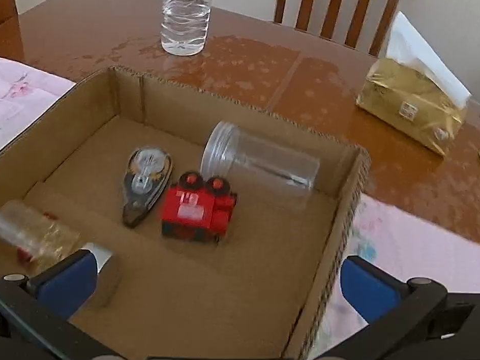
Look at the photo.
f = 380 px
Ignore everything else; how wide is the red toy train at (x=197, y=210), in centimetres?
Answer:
5.1 centimetres wide.
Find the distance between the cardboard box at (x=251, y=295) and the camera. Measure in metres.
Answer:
About 0.258 metres from the camera.
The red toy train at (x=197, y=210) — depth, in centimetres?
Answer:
Somewhere near 27.1 centimetres.
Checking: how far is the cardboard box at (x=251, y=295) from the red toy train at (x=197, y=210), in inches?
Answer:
They're about 2.8 inches apart.
